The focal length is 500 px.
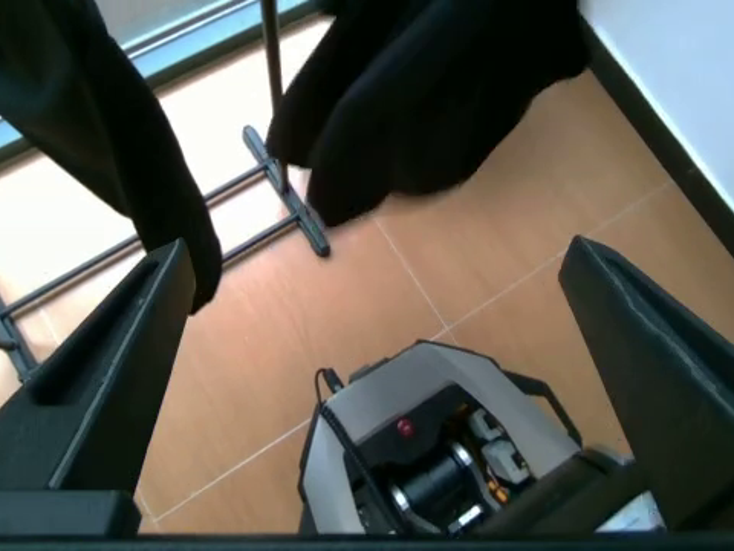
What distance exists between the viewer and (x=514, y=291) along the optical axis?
4.537ft

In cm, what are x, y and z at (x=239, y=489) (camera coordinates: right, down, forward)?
(-31.2, 52.1, 119.3)

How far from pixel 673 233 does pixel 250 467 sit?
1.349m

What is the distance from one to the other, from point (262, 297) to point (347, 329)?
239mm

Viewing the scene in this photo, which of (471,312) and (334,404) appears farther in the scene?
(471,312)

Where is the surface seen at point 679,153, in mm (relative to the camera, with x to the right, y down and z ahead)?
(897, -350, 1453)

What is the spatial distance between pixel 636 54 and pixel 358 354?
116.5 cm

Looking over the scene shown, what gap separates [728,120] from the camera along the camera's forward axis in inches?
51.47

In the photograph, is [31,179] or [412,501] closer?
[412,501]

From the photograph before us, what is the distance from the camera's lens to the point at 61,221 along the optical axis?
4.153ft

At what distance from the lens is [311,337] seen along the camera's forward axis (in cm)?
128.6

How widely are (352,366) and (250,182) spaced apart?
565mm

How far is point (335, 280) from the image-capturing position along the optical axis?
4.340 feet

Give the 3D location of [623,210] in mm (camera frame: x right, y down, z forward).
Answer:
(745, -190, 1472)

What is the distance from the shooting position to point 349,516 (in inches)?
37.24

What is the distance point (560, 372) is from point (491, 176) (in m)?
0.575

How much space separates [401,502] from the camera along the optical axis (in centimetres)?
100.6

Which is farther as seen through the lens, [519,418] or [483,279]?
[483,279]

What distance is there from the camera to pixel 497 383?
41.15 inches

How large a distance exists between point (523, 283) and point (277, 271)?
0.675 m

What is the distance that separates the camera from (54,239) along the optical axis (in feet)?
4.112
